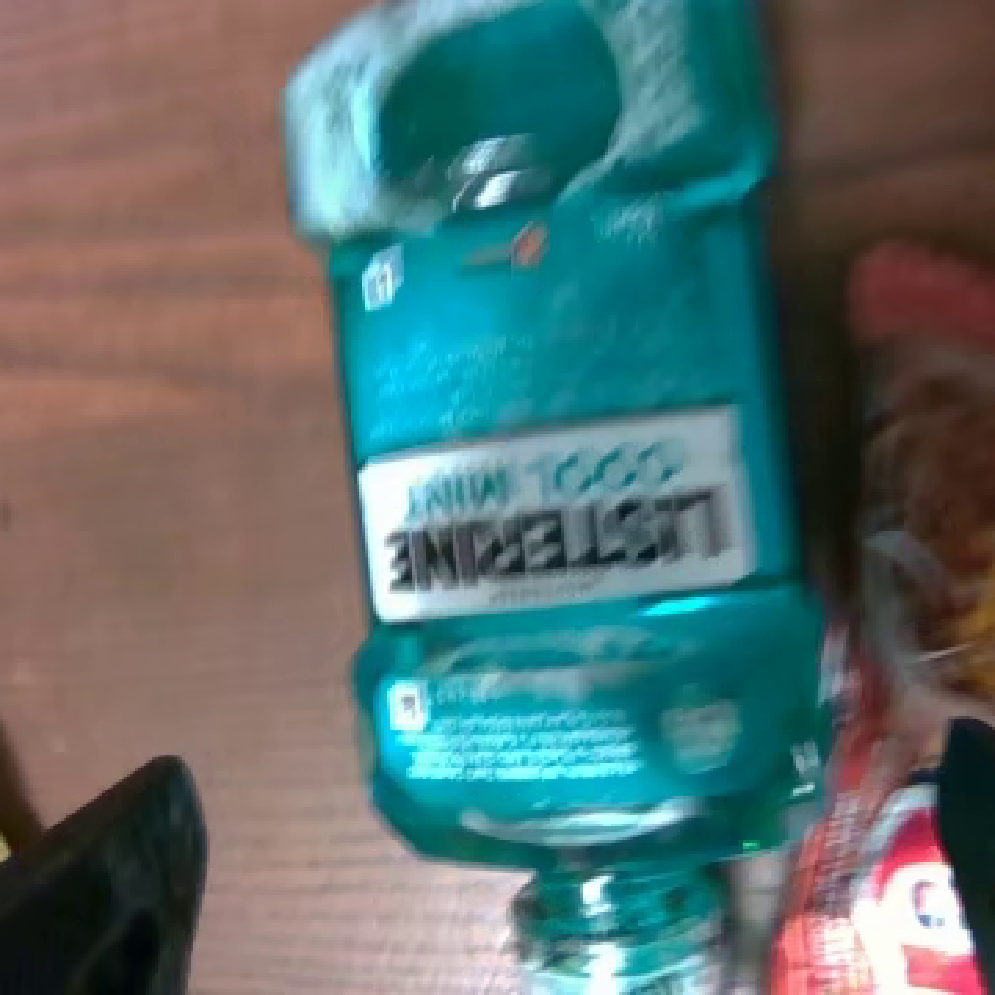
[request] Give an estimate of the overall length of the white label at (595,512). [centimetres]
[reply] Roughly 5.6 cm at its longest.
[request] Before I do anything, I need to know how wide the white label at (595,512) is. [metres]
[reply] It's about 0.023 m across.
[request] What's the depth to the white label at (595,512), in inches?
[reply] Approximately 4.8 in.
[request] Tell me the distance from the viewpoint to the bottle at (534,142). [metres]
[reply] It's 0.126 m away.
